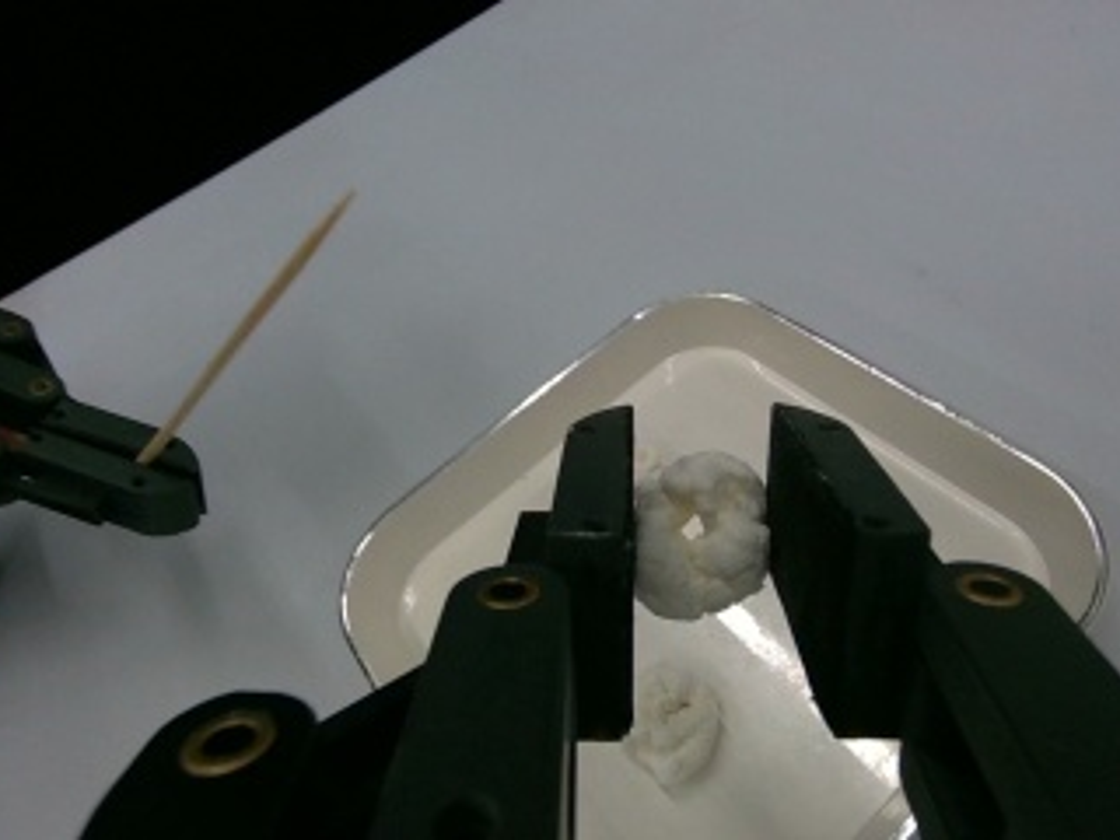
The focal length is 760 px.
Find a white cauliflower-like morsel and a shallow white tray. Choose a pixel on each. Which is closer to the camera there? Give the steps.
White cauliflower-like morsel: pixel (680, 712), depth ≈ 17.0 cm
Shallow white tray: pixel (708, 358), depth ≈ 24.6 cm
Depths: 17.0 < 24.6
Closer: white cauliflower-like morsel
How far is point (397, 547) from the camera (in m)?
0.220
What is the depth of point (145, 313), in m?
0.371
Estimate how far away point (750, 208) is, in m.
0.293
